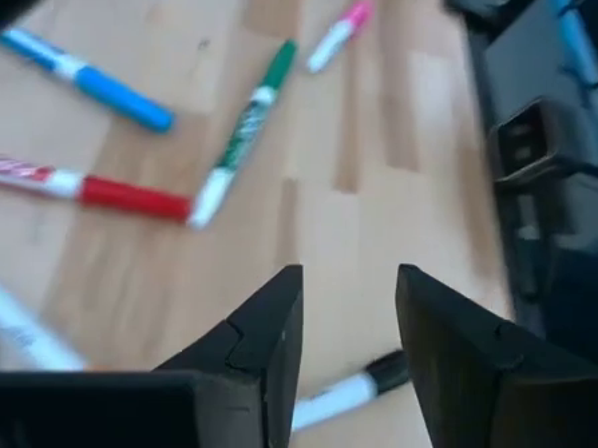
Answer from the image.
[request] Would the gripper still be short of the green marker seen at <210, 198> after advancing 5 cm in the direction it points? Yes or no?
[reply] yes
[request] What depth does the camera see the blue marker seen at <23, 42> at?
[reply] 19.9 cm
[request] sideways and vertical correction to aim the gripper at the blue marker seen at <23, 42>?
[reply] left: 14.5 cm, up: 6.1 cm
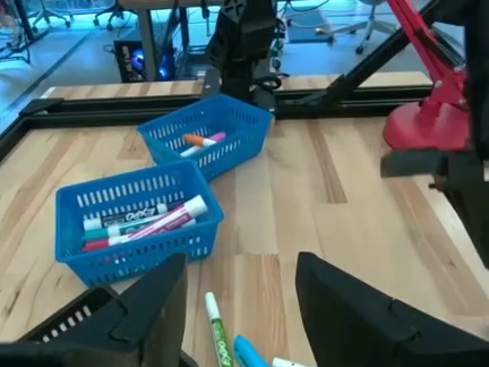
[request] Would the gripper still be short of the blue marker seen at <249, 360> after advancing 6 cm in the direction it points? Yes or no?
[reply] yes
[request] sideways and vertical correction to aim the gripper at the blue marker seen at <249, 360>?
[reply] right: 1.9 cm, down: 15.0 cm
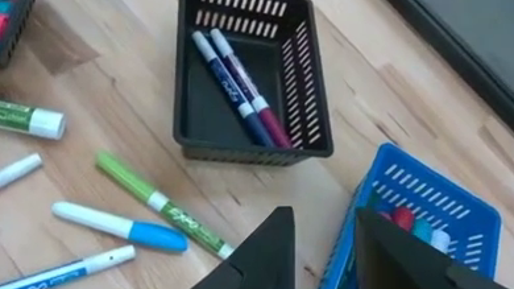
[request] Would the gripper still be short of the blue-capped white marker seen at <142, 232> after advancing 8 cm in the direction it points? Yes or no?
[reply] yes
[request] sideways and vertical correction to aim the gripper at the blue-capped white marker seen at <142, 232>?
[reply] left: 10.3 cm, down: 9.3 cm
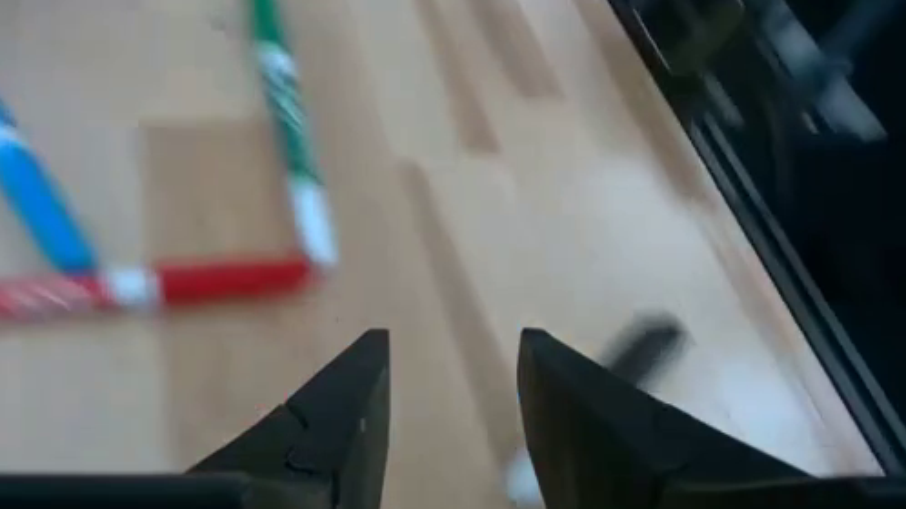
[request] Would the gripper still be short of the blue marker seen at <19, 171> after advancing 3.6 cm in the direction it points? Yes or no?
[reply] yes
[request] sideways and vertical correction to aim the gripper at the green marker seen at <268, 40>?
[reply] left: 6.3 cm, up: 5.6 cm
